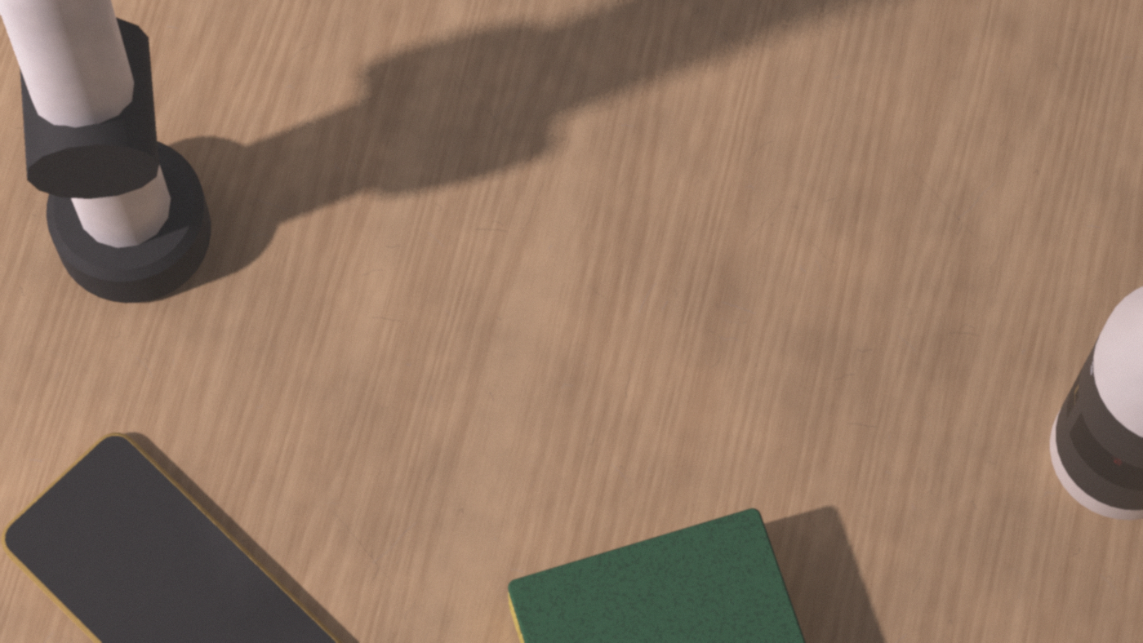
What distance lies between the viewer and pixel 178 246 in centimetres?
124.5

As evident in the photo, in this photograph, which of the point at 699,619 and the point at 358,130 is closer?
the point at 699,619

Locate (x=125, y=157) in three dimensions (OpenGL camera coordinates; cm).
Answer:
(-18.0, 6.6, -113.5)

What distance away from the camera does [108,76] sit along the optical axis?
3.603 ft

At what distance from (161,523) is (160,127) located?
7.62 inches

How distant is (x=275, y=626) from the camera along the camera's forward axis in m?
1.212

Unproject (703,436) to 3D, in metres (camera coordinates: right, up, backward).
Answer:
(0.059, -0.051, -1.252)

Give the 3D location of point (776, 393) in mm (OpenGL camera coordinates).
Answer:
(92, -32, -1259)

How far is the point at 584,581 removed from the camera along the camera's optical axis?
3.921 ft

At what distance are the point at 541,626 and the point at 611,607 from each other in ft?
0.101

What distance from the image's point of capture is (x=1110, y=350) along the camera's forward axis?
112.9 cm

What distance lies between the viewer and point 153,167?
114.8 cm

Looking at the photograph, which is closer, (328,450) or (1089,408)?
(1089,408)

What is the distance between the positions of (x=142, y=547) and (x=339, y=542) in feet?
0.280

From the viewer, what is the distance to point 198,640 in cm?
121.0

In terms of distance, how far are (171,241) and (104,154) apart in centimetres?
12.0

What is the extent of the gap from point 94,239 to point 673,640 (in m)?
0.312

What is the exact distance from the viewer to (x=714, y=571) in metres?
1.197

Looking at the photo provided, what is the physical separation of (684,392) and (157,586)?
0.248 m

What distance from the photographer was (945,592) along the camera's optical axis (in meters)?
1.228
